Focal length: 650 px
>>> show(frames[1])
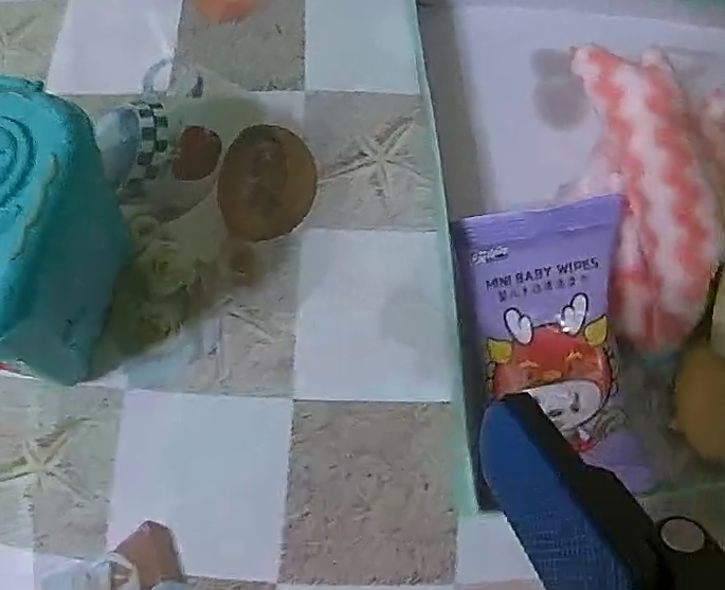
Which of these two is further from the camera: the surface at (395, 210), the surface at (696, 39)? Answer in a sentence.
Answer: The surface at (696, 39) is further away.
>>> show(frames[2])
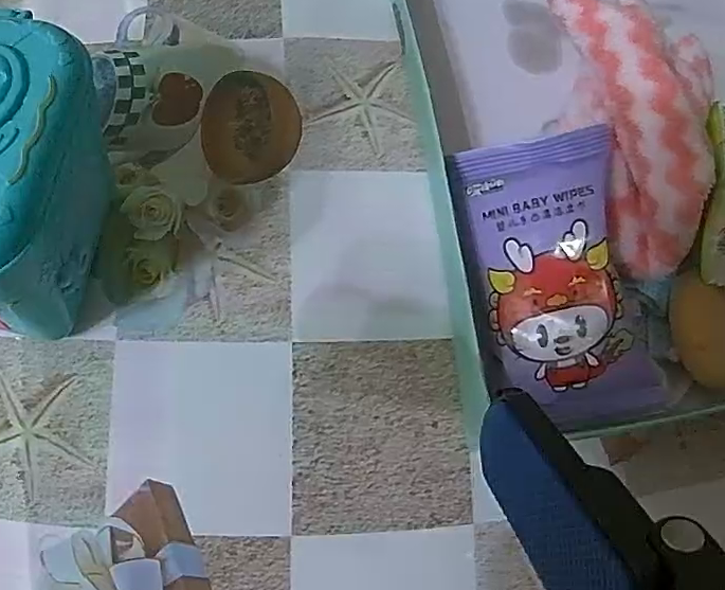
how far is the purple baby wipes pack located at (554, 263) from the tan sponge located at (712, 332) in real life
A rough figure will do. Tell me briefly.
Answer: Roughly 8 centimetres.
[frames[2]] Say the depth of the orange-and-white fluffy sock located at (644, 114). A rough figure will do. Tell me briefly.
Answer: Maybe 20 centimetres.
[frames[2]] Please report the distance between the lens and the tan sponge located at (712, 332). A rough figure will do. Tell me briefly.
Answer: Maybe 23 centimetres.
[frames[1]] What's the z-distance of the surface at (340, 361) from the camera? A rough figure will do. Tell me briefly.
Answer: 24 centimetres from the camera.
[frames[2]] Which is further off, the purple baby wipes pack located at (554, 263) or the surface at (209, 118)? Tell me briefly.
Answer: The surface at (209, 118).
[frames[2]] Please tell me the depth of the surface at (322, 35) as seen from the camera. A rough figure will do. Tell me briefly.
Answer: Around 27 centimetres.
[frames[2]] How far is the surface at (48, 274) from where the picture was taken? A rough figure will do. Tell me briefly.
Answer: About 16 centimetres.
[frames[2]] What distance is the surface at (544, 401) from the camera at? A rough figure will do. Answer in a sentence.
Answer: It's roughly 21 centimetres from the lens.
